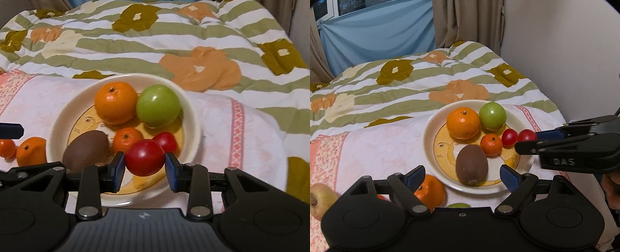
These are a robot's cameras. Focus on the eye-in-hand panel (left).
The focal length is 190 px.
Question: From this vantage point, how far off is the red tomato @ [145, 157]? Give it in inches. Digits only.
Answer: 5

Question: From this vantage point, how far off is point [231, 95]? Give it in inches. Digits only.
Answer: 21

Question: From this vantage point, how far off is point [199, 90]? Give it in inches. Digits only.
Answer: 22

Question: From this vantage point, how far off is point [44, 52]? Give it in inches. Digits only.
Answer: 32

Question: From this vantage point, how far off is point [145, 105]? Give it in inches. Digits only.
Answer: 9

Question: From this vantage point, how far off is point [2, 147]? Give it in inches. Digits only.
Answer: 9

